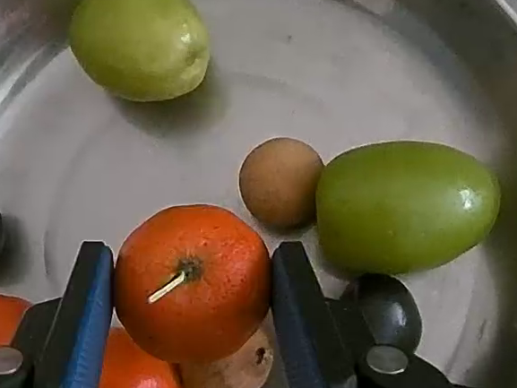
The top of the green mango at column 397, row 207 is 0.03 metres above the table.
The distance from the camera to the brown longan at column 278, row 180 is 0.15 metres.
